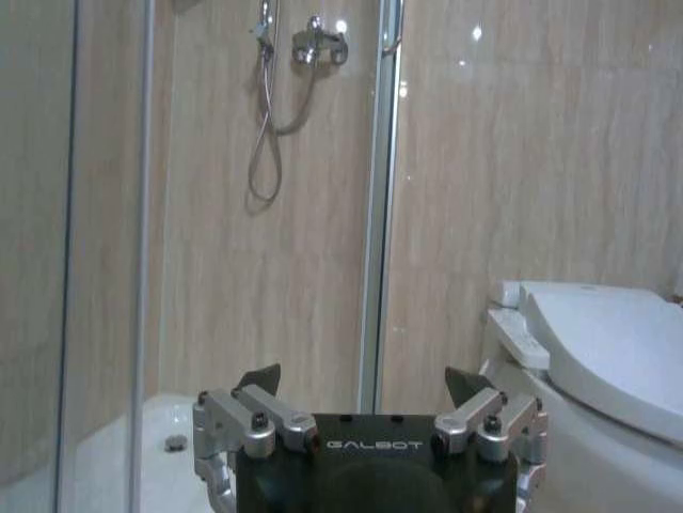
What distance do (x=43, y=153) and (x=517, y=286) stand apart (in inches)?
51.15

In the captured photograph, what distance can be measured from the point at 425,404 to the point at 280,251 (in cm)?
68.2

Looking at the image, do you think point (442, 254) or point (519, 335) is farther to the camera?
point (442, 254)

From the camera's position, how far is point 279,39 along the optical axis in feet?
4.401

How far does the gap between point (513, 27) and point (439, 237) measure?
65.6 cm

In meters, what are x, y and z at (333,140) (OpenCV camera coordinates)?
(-0.047, -0.333, 1.319)

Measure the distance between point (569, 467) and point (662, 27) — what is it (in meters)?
1.284

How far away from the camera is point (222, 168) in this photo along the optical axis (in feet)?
4.369

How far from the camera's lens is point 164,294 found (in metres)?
1.328

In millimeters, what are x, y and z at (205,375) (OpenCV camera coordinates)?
(-532, 332, 1320)

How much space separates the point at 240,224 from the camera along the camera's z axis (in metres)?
1.323

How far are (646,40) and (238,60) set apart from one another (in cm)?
151.5

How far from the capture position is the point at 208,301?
1322 millimetres

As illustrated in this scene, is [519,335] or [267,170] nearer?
[519,335]

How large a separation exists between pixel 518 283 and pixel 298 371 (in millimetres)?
790

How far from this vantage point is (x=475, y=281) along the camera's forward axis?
1.278 metres

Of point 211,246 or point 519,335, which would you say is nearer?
point 519,335

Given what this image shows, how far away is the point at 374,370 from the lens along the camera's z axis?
35.85 inches

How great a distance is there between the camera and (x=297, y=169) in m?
1.320

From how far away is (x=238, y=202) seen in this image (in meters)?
1.326

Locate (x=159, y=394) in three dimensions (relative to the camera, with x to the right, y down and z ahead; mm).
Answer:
(-708, 388, 1320)
